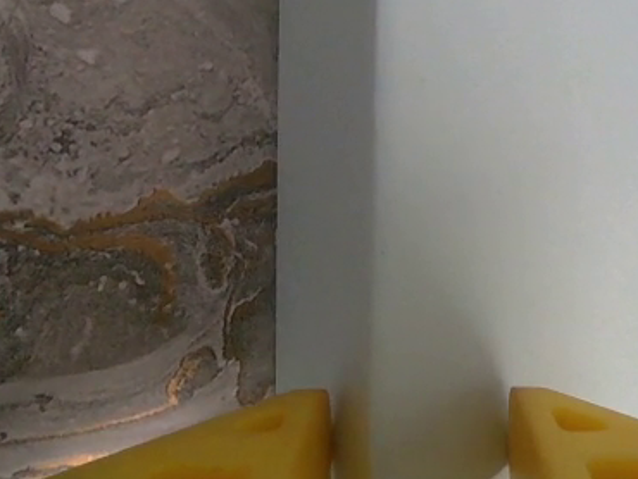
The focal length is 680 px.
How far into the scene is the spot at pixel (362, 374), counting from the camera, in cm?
8.6 cm
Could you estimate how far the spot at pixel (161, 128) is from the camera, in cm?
10.9 cm
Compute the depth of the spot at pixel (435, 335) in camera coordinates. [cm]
8.6 cm
